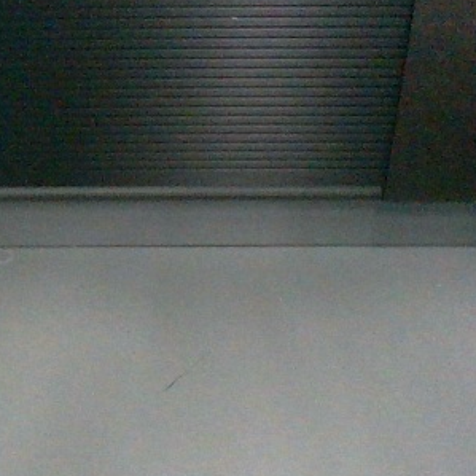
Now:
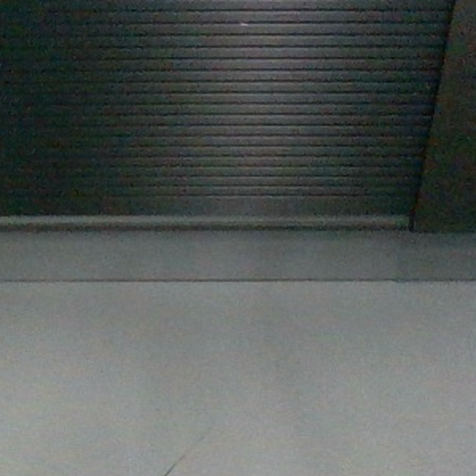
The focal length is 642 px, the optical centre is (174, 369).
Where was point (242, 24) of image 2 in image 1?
[234, 18]
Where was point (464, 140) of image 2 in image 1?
[427, 119]
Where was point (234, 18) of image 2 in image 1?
[227, 12]
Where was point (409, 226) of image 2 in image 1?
[382, 196]
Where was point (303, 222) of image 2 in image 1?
[288, 192]
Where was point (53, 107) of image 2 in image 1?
[70, 90]
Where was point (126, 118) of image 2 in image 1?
[134, 100]
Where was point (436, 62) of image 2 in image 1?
[402, 51]
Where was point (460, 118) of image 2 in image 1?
[424, 99]
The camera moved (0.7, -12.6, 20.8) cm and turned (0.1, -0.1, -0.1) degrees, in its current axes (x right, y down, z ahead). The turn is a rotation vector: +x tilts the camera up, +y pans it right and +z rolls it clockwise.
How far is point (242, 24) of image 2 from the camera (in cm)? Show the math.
Match in image 1: (234, 18)
Lens distortion: small
With the camera's turn undone = (234, 18) rotated by (-0.1, 0.1, 0.1) degrees = (236, 20)
Disparity in x = 236 - 242 = -6 px, too small to triangulate
Depth by eye ≈ 130.2 cm
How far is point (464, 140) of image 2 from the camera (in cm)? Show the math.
Match in image 1: (427, 119)
Lens distortion: small
With the camera's turn undone = (427, 119) rotated by (-0.1, 0.1, 0.1) degrees = (429, 121)
Disparity in x = 429 - 464 = -35 px
Pixels from centre = 429 - 174 = 255 px
Depth = (focal length × move right - pixels from centre × move ahead) / disparity = (642 × 0.7 - 255 × 20.8) / (-35) = (449.4 - 5304) / (-35) = -4854.6 / (-35) = 138.7 cm
